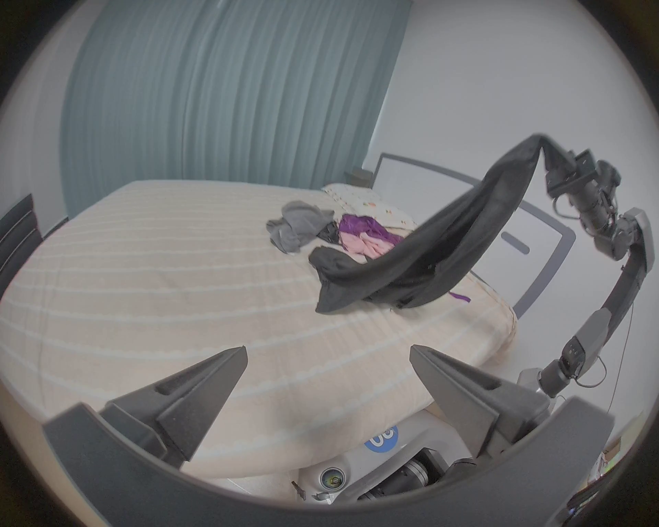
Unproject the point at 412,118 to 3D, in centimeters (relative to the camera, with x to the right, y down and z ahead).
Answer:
(64.6, -112.1, 105.2)

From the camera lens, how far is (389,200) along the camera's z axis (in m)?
1.33

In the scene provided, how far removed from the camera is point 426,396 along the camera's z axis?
270 mm

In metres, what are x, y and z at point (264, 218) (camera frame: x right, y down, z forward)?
(-0.267, -0.188, 0.702)

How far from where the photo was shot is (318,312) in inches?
14.90

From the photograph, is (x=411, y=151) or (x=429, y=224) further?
(x=411, y=151)

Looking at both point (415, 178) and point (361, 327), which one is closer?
point (361, 327)

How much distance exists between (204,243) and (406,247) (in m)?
0.54

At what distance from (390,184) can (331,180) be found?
696 mm

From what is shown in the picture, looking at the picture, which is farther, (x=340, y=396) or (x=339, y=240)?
(x=339, y=240)

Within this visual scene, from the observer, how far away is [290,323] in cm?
33.7

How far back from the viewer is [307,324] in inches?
13.60

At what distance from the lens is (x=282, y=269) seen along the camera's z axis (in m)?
0.47

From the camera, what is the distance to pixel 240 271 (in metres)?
0.41

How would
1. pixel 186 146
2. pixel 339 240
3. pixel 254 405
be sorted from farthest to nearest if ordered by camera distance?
1. pixel 186 146
2. pixel 339 240
3. pixel 254 405

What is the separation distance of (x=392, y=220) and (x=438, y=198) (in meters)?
0.33

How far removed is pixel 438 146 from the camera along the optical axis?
895mm

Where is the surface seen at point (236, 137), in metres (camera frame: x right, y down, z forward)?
(-0.766, -1.042, 1.178)

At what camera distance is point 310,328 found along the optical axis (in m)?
0.34

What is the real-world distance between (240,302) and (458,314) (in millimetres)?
626

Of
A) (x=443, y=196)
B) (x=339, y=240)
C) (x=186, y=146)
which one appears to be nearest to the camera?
(x=339, y=240)

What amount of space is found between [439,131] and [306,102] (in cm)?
108.4

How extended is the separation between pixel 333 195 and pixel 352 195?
0.21m
